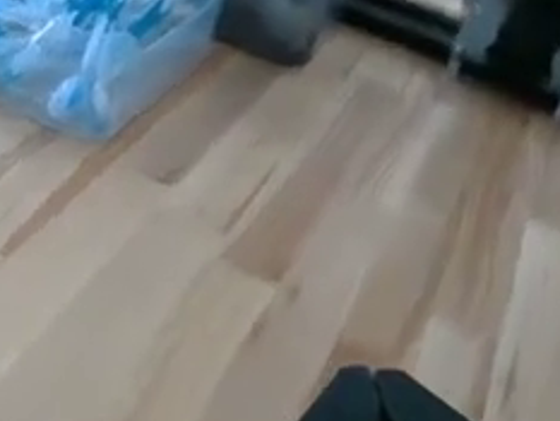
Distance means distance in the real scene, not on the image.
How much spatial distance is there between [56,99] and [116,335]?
0.19 metres

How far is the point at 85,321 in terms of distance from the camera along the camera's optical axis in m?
0.40

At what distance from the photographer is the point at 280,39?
2.162 ft

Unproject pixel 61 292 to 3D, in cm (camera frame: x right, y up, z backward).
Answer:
(-11.5, -4.4, -41.2)

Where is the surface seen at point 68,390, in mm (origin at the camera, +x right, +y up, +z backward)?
(-100, -85, -364)

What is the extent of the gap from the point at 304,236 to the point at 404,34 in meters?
0.33

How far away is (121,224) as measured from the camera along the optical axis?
46.4 cm

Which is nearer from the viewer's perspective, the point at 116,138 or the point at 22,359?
the point at 22,359

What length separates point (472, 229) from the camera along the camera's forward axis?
54.4 cm

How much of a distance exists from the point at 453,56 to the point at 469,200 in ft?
0.68

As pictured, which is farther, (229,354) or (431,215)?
(431,215)

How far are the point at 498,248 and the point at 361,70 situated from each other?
0.758ft

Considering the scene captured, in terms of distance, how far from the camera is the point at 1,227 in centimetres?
44.1

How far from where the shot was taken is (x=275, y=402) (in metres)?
0.39

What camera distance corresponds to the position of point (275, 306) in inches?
17.29

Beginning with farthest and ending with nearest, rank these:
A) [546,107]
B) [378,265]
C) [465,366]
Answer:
[546,107]
[378,265]
[465,366]

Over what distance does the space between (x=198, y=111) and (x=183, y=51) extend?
0.174ft

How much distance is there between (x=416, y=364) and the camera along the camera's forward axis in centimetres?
42.9

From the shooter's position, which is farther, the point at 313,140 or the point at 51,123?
the point at 313,140

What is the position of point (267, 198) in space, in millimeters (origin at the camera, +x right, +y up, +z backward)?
(-8, 7, -519)

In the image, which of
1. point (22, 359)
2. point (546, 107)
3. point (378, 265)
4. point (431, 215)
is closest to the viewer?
point (22, 359)

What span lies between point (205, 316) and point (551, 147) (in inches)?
14.98

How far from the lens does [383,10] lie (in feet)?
2.52
